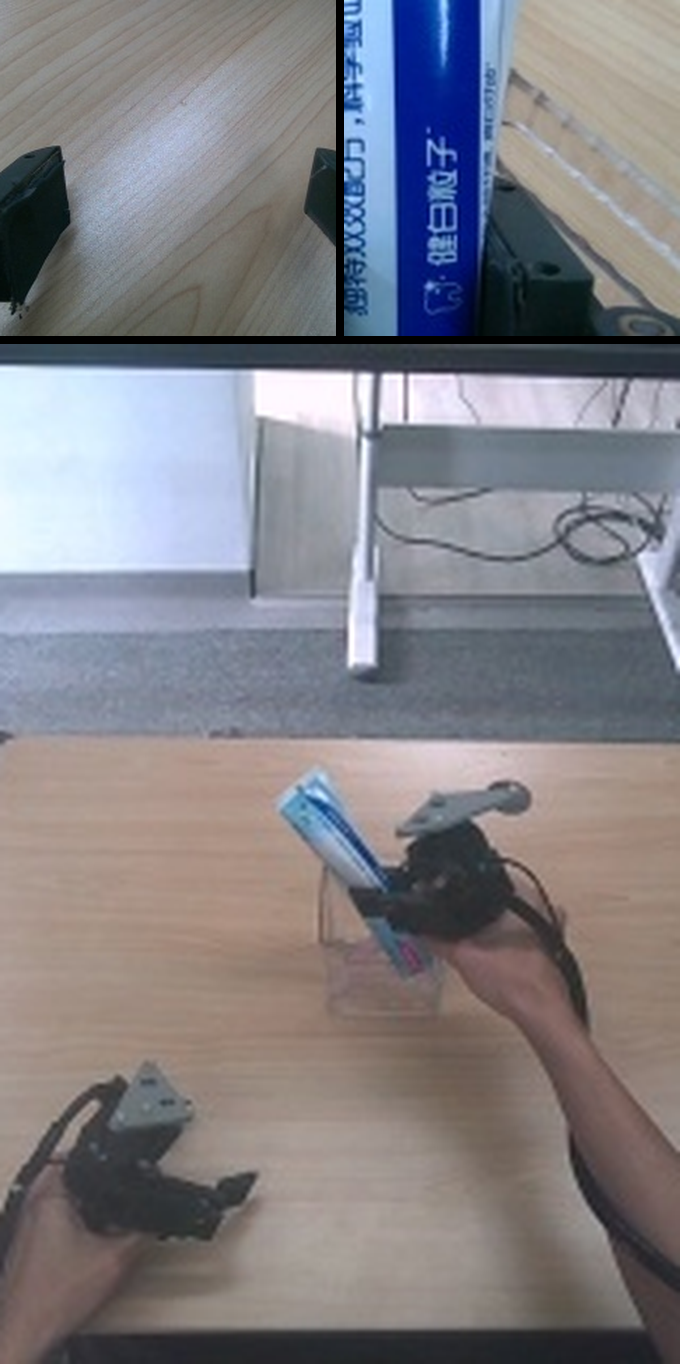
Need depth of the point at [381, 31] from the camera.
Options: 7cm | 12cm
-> 7cm
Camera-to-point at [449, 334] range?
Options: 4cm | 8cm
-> 8cm
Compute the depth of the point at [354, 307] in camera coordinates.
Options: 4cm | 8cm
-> 8cm
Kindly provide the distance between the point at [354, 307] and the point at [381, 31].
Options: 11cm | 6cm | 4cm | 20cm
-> 4cm
